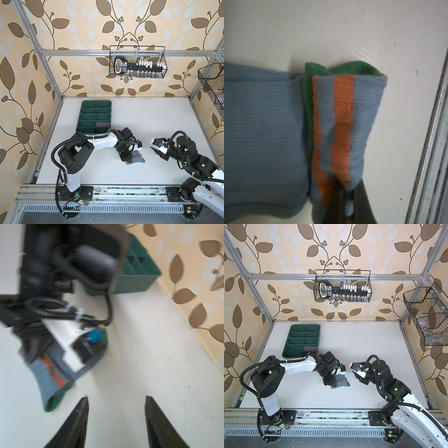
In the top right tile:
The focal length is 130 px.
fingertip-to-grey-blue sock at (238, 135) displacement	left: 2.6 in; up: 1.6 in; forward: 0.1 in
